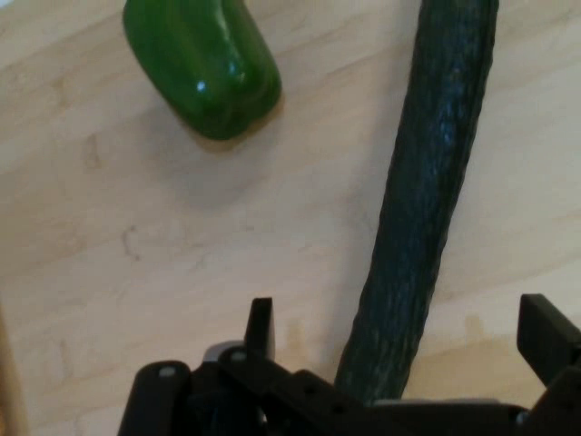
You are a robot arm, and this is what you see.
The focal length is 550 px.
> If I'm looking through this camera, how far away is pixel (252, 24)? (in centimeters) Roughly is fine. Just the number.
32
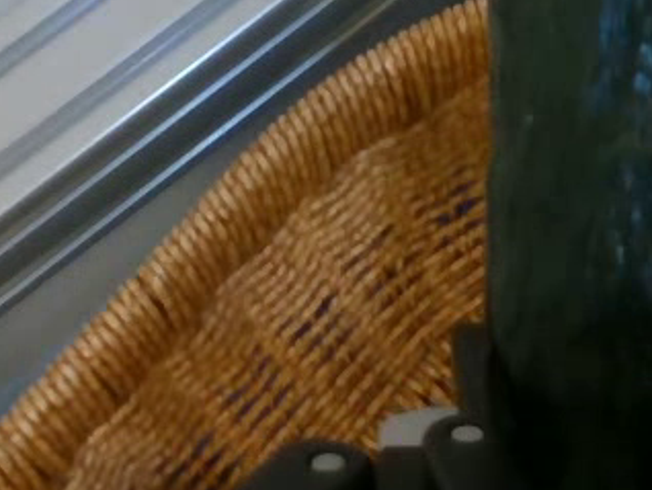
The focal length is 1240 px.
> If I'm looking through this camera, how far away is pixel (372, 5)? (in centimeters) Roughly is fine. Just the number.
43
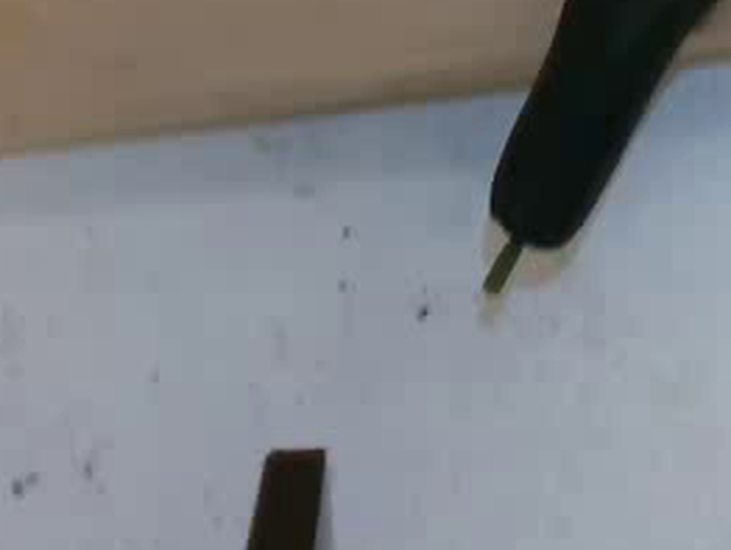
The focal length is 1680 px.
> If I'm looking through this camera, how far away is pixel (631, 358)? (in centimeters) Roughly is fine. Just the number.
33
